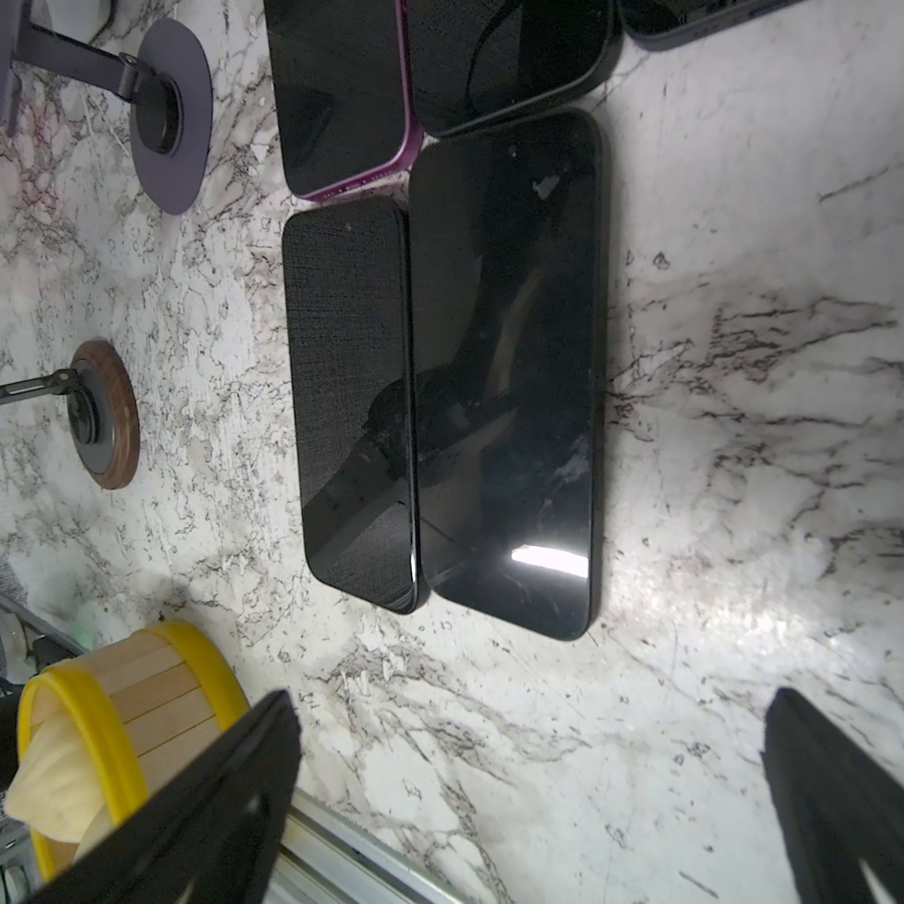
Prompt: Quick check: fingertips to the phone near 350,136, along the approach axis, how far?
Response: I'd say 14.9 centimetres.

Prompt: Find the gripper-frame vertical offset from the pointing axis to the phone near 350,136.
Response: The gripper should go 9.5 centimetres up.

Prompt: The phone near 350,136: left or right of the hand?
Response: Going by the photo, left.

